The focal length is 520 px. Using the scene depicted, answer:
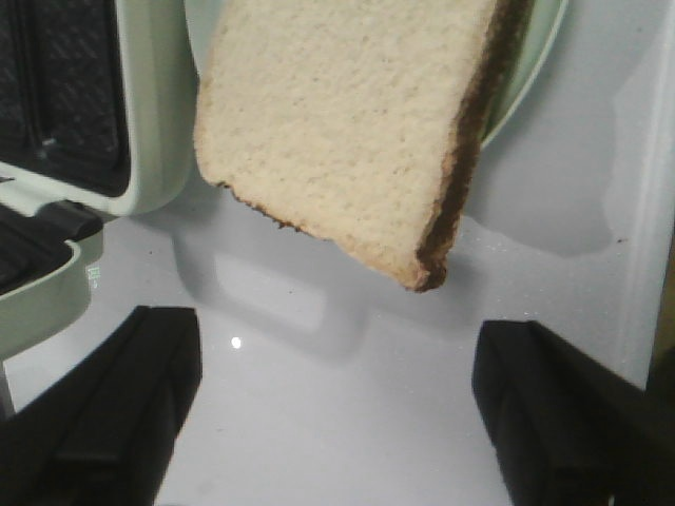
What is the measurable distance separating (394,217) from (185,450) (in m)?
0.326

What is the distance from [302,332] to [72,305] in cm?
11.3

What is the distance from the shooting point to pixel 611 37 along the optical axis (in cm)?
15.6

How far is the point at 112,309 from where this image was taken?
442mm

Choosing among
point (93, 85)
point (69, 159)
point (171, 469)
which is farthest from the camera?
point (171, 469)

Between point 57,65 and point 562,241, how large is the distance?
0.276 m

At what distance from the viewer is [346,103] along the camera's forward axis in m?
0.185

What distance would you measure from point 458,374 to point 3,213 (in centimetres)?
26.1

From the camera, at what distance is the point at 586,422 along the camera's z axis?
0.079 m

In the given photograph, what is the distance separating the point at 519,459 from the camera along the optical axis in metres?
0.082

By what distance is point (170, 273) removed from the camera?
14.27 inches

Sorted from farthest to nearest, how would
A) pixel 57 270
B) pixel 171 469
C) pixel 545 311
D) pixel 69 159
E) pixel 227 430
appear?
pixel 171 469 > pixel 227 430 > pixel 69 159 > pixel 57 270 > pixel 545 311

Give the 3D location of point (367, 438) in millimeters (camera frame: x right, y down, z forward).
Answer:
(15, 105, 262)

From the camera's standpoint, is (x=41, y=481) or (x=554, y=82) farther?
(x=554, y=82)

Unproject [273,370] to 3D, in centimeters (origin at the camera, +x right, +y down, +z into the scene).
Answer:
(-3.8, 8.3, 30.4)

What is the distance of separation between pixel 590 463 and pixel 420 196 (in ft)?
0.331

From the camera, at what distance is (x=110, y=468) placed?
6.8 centimetres

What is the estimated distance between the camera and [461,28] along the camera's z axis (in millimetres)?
157

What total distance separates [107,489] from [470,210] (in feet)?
0.518

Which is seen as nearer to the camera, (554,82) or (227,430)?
(554,82)

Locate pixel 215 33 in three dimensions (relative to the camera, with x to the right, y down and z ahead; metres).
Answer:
(-0.057, -0.092, 0.244)

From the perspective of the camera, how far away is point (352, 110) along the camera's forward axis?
0.183 m
